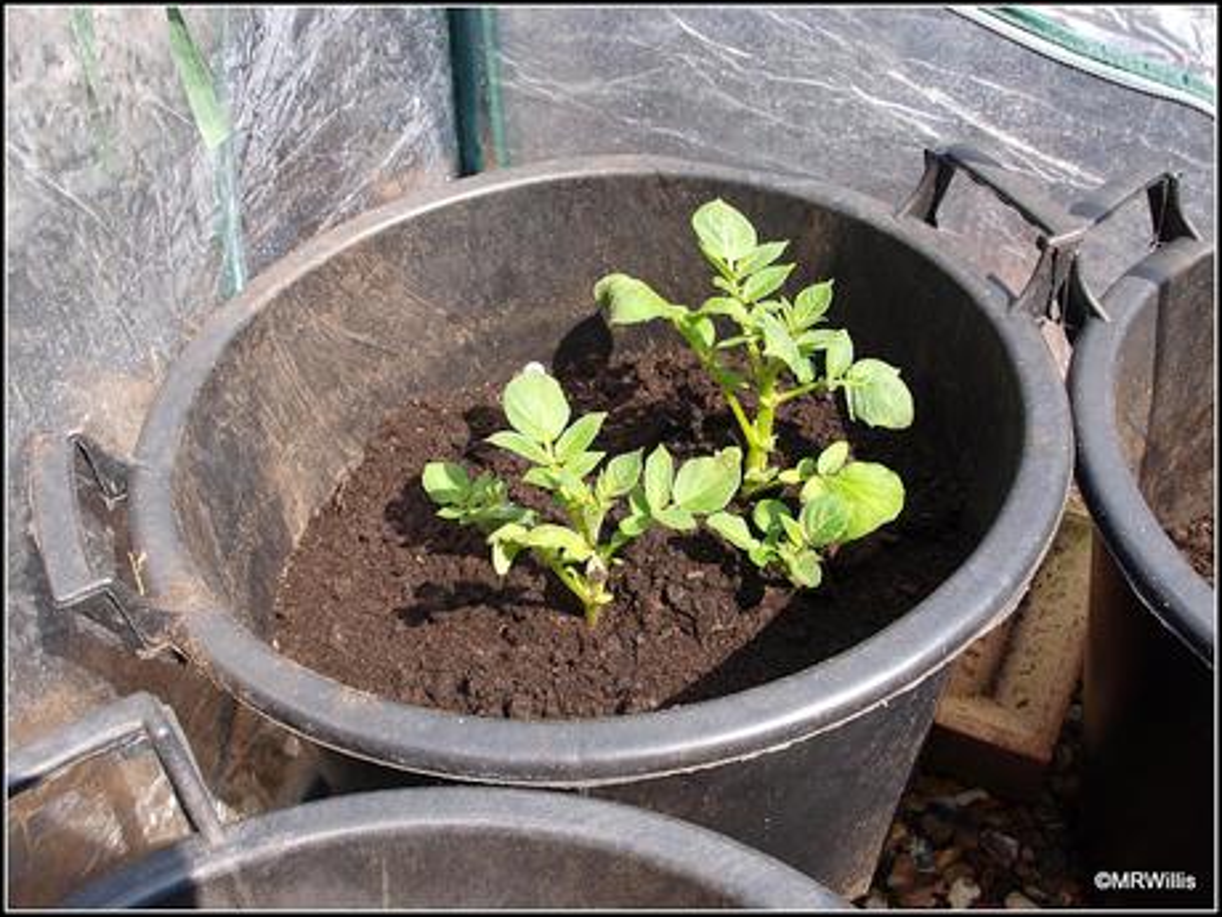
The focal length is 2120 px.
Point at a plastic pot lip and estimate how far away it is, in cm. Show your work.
Pixel: (625, 732)
Opposite edges: (155, 588), (1055, 516)
Size in pixels = √((1055 − 155)² + (588 − 516)²) = 903 px
Real size ≈ 39.3 cm
Distance from the camera = focal length × real size ÷ size in pixels = 2120 × 39.3 ÷ 903 = 92.3 cm
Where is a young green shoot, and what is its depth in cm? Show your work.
Pixel: (763, 338)
Opposite edges: (609, 275), (896, 429)
Size in pixels = √((896 − 609)² + (429 − 275)²) = 326 px
Real size ≈ 16.9 cm
Distance from the camera = focal length × real size ÷ size in pixels = 2120 × 16.9 ÷ 326 = 109.9 cm
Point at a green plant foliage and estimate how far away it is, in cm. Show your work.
Pixel: (577, 490)
Opposite edges: (421, 479), (726, 503)
Size in pixels = √((726 − 421)² + (503 − 479)²) = 306 px
Real size ≈ 14.9 cm
Distance from the camera = focal length × real size ÷ size in pixels = 2120 × 14.9 ÷ 306 = 103.2 cm
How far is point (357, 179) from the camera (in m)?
1.27
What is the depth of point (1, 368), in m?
0.96
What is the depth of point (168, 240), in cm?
107.4
